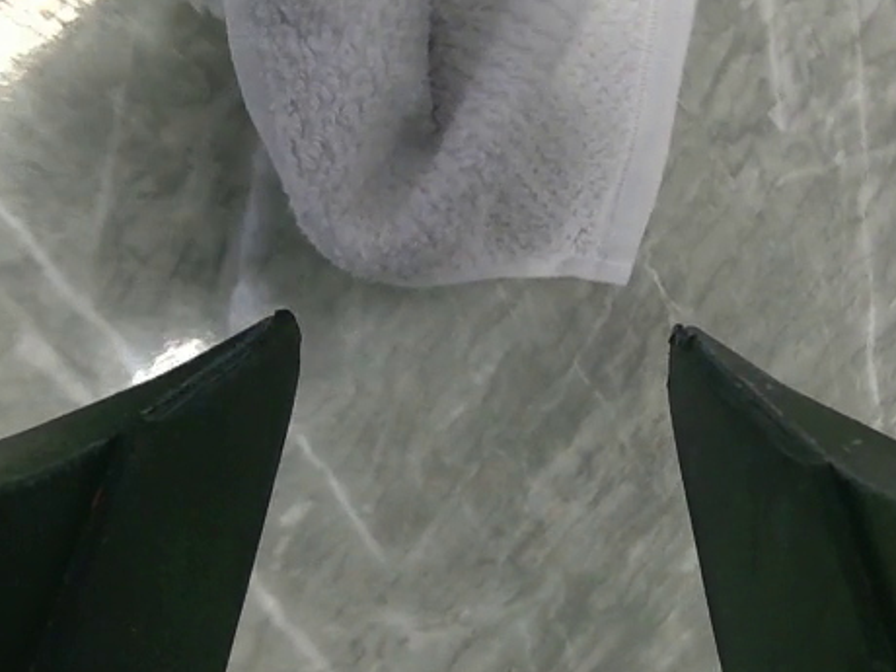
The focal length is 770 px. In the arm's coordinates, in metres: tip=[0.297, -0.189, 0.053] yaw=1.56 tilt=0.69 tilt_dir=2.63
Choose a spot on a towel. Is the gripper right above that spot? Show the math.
Towel: pixel (460, 49)
Spot straight below the gripper: (426, 276)
Offset right in the image ≈ 0.004 m
Offset up in the image ≈ 0.054 m
Image right, in the arm's axes = (cos(yaw), sin(yaw)) = (cos(1.56), sin(1.56)) = (0.011, 1.000)
Image up, in the arm's axes = (-sin(yaw), cos(yaw)) = (-1.000, 0.011)
Move = offset right * image right + offset up * image up = 0.004 * (0.011, 1.000) + 0.054 * (-1.000, 0.011) = (-0.054, 0.005) m
Goal = tip + move = (0.297, -0.189) + (-0.054, 0.005) = (0.243, -0.184) m
Distance to move = sqrt((-0.054)^2 + 0.005^2) = 0.054 m
Lined up (within 0.02 m)? 0.054 >= 0.02, so no
